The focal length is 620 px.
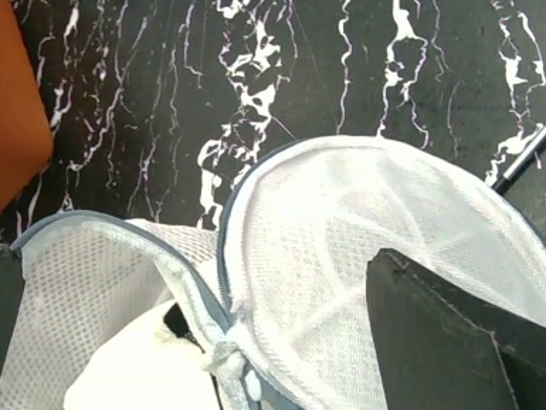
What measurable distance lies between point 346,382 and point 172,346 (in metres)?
0.149

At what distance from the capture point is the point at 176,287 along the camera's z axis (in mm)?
249

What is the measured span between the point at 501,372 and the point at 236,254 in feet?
0.516

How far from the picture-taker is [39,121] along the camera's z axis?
50.1 cm

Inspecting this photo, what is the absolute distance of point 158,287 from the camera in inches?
13.49

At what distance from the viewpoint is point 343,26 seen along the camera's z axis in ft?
1.267

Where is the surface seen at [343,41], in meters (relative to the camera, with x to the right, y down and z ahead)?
(0.043, -0.101, 0.384)

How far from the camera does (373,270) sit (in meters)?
0.144

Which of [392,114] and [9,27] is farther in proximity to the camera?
[9,27]

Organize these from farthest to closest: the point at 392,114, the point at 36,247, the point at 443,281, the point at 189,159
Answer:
the point at 189,159
the point at 392,114
the point at 36,247
the point at 443,281

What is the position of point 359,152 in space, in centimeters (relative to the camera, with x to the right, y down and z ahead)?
(3.7, -2.3, 26.9)

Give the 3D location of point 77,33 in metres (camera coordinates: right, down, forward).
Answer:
(-0.178, -0.155, 0.540)

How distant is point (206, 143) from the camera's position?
16.76 inches

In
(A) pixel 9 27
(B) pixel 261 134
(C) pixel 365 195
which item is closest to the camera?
(C) pixel 365 195

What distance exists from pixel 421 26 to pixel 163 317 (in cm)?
22.2

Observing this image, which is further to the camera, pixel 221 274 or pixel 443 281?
pixel 221 274

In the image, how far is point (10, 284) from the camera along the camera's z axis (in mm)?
139

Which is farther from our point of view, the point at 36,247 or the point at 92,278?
the point at 92,278

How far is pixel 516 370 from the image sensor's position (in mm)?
79

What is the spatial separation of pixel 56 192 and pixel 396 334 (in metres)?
0.434

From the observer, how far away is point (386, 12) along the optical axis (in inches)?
14.62

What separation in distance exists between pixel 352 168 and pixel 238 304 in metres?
0.081

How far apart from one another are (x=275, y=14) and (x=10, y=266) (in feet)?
1.050
